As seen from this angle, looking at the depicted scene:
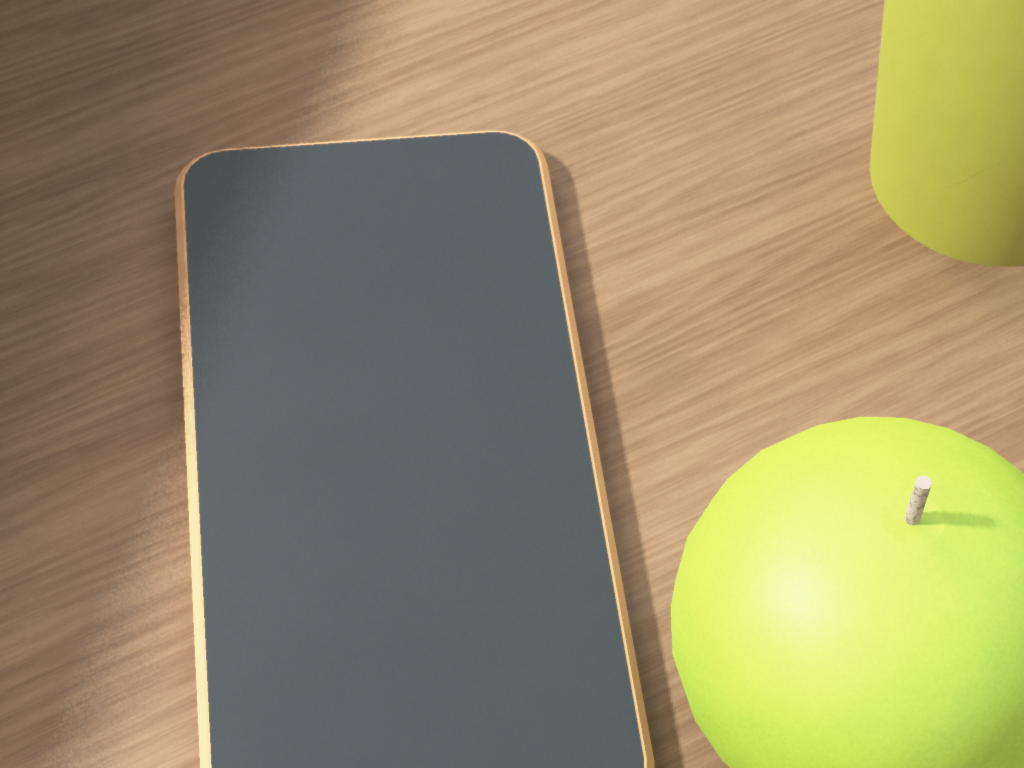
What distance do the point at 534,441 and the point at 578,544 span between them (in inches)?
0.96

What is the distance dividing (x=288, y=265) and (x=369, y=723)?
0.105m

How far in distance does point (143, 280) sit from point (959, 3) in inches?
6.73

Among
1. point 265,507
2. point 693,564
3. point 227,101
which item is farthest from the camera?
point 227,101

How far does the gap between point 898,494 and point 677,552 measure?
0.248 feet

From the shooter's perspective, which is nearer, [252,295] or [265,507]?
[265,507]

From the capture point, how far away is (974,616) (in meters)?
0.339

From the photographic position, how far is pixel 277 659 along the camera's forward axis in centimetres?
39.0

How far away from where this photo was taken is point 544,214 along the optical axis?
0.454 meters

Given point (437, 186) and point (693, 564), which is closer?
point (693, 564)

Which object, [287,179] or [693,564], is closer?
[693,564]

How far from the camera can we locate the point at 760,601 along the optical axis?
0.346 metres

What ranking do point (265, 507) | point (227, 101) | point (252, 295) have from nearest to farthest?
1. point (265, 507)
2. point (252, 295)
3. point (227, 101)

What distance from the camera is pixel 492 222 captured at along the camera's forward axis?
1.484ft

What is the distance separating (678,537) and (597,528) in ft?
0.060

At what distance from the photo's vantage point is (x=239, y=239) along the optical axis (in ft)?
1.468

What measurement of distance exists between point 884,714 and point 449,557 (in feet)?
0.318

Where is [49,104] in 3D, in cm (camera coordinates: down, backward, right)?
(-6.1, -47.9, -10.0)

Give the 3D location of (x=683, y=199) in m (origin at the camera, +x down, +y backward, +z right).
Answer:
(-0.039, -0.469, 0.036)

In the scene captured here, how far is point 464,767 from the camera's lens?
37.9cm

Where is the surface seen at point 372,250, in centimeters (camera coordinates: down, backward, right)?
(-2.7, -44.7, -2.8)

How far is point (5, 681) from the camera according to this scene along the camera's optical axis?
39.5cm

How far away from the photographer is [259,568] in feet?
1.316
